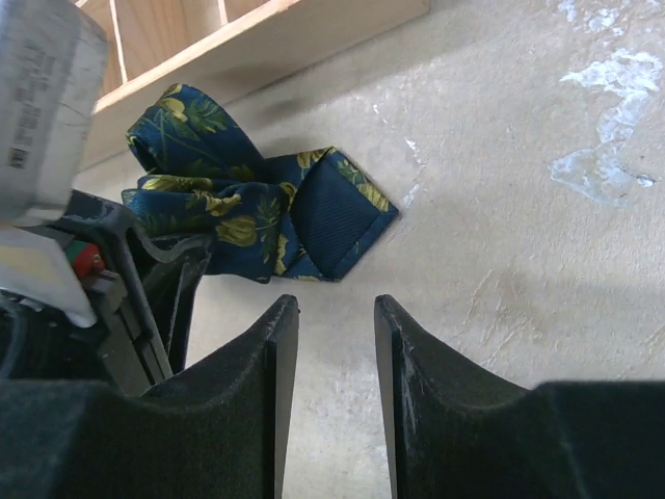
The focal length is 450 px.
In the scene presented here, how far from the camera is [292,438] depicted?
0.267 meters

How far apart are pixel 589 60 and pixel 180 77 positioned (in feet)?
0.624

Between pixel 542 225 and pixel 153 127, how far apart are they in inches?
6.90

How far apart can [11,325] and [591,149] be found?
8.09 inches

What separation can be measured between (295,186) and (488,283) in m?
0.111

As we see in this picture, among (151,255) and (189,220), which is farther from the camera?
(189,220)

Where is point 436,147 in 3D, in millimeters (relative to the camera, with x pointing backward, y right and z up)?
(-213, 49, 48)

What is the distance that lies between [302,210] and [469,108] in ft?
0.320

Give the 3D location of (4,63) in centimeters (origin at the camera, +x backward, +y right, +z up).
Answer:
(-8.1, -5.9, 3.3)

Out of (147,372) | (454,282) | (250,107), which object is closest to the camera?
(147,372)

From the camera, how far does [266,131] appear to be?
26.5 cm

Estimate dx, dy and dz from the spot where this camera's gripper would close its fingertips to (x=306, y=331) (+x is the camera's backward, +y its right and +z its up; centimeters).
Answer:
(-10.8, -1.6, -2.9)

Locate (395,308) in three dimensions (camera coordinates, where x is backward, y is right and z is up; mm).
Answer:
(-127, 18, -17)

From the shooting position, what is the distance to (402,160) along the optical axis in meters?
0.222

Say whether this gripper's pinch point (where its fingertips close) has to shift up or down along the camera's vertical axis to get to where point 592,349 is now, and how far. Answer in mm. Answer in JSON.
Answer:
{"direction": "down", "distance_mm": 24}

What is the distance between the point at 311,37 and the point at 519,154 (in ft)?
0.370

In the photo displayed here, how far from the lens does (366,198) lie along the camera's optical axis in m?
0.226

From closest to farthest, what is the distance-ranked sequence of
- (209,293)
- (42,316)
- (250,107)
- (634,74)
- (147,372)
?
(42,316), (147,372), (634,74), (250,107), (209,293)

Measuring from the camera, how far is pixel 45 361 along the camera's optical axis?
115 millimetres

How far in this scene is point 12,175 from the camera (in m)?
0.091

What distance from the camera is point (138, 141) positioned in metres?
0.203

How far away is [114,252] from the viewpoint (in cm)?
12.5

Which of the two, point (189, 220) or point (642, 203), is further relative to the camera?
point (189, 220)

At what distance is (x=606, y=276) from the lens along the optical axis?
0.587 ft

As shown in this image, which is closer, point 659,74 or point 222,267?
point 659,74

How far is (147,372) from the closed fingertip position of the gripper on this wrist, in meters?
0.066

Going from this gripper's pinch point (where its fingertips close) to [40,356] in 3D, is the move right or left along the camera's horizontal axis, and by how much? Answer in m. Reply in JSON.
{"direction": "left", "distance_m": 0.075}
